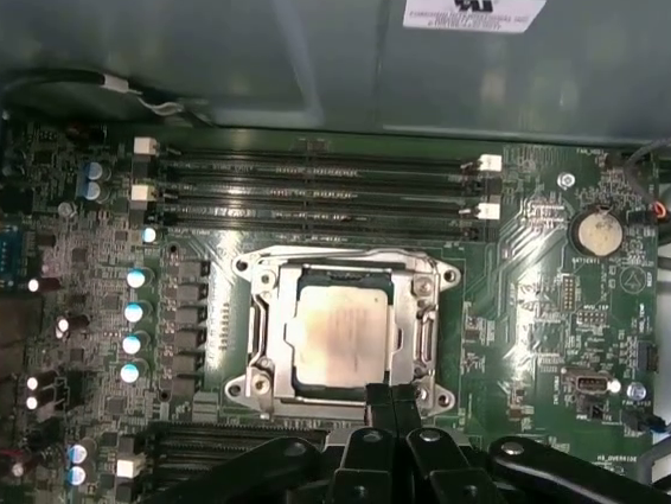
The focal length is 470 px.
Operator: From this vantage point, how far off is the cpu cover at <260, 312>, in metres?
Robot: 0.208 m
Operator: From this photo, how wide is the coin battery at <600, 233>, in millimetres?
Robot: 23 mm
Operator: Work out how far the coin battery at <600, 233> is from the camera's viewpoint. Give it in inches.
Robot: 8.3 in
